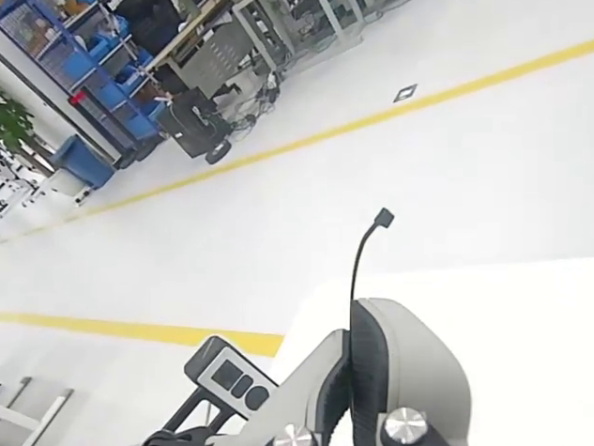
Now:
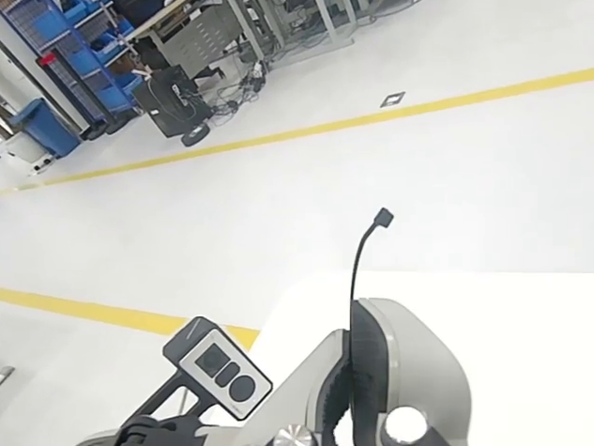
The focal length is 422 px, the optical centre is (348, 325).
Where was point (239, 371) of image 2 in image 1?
[253, 382]
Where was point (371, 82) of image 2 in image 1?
[382, 78]
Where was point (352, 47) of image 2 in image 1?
[361, 45]
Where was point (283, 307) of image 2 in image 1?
[301, 316]
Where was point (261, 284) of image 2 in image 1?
[290, 291]
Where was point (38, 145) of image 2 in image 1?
[77, 178]
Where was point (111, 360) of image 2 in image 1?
[157, 375]
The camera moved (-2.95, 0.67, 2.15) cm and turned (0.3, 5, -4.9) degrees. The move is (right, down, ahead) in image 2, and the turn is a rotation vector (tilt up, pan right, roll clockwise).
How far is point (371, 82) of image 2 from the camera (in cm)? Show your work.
Same point in image 1: (382, 78)
Lens distortion: small
Corrected for the turn = (382, 78) rotated by (-0.3, -5, 4.9) degrees = (366, 84)
Parallax in x = 366 - 371 = -5 px, too small to triangulate
Depth by eye: about 269.5 cm
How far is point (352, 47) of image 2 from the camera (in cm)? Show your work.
Same point in image 1: (361, 45)
Lens distortion: small
Corrected for the turn = (361, 45) rotated by (-0.3, -5, 4.9) degrees = (348, 49)
Parallax in x = 348 - 352 = -4 px, too small to triangulate
Depth by eye: about 319.0 cm
